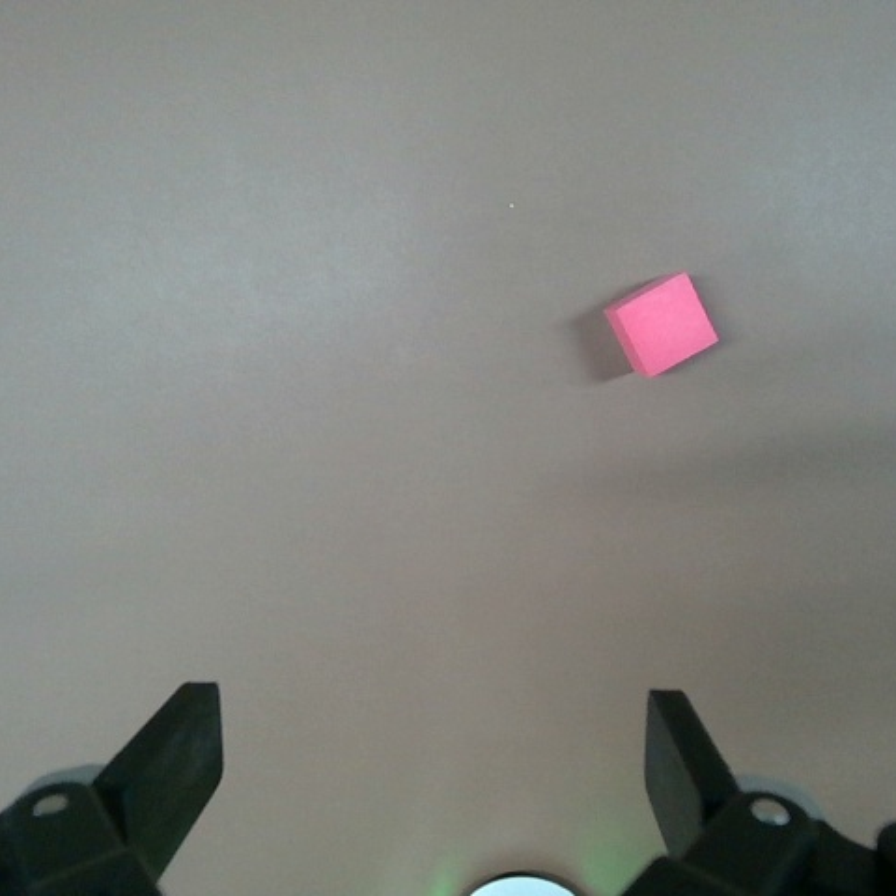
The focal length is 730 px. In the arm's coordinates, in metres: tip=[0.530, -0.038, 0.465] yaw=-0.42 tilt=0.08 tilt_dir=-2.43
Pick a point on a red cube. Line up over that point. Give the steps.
Red cube: at (663, 325)
Spot straight below the gripper: (487, 439)
Offset right in the picture ≈ 0.136 m
Offset up in the picture ≈ 0.095 m
Picture right, in the arm's axes = (cos(yaw), sin(yaw)) = (cos(-0.42), sin(-0.42)) = (0.913, -0.408)
Picture up, in the arm's axes = (-sin(yaw), cos(yaw)) = (0.408, 0.913)
Move = offset right * picture right + offset up * picture up = 0.136 * (0.913, -0.408) + 0.095 * (0.408, 0.913) = (0.163, 0.031) m
Target = tip + move = (0.530, -0.038) + (0.163, 0.031) = (0.693, -0.007) m
Length of the move = sqrt(0.163^2 + 0.031^2) = 0.166 m
Already lined up (within 0.02 m)? 0.166 >= 0.02, so no
